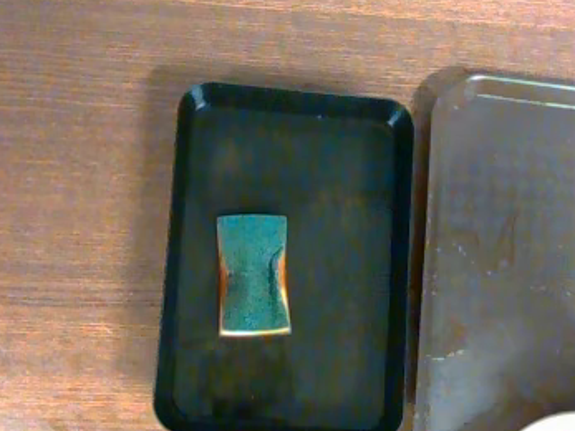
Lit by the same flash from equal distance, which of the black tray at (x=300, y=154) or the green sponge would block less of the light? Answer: the green sponge
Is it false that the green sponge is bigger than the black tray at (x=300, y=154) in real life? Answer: yes
